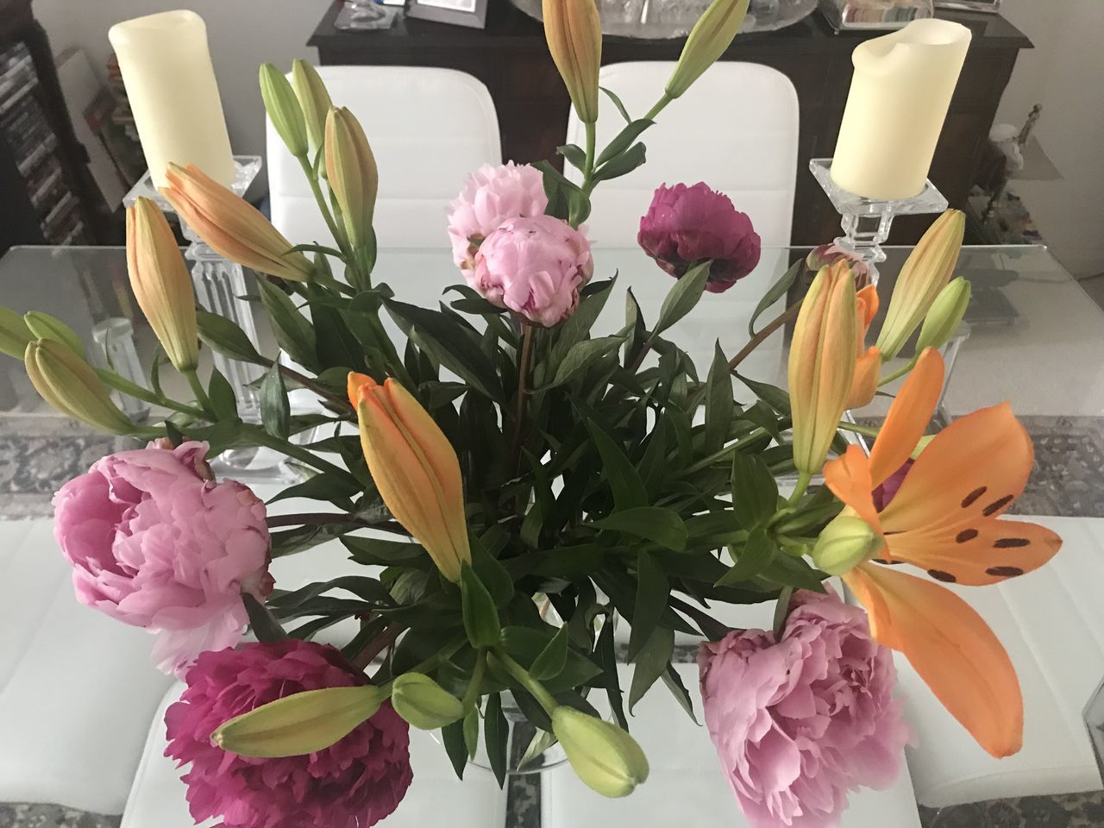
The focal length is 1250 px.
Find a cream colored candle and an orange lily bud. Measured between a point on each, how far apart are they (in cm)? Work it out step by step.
Cream colored candle: pixel (898, 107), depth ≈ 89.8 cm
Orange lily bud: pixel (823, 363), depth ≈ 54.1 cm
Offset across the image ≈ 23.9 cm
Depth offset = 89.8 - 54.1 = 35.7 cm
Straight-line distance = sqrt(offset across the image^2 + depth offset^2) = sqrt(23.9^2 + 35.7^2) = 43.0 cm
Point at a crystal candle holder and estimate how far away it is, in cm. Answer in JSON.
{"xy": [871, 214], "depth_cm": 100.3}
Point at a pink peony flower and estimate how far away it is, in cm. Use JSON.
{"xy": [165, 547], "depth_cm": 56.0}
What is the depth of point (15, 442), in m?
1.125
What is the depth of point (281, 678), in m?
0.546
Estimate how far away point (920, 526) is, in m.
0.524
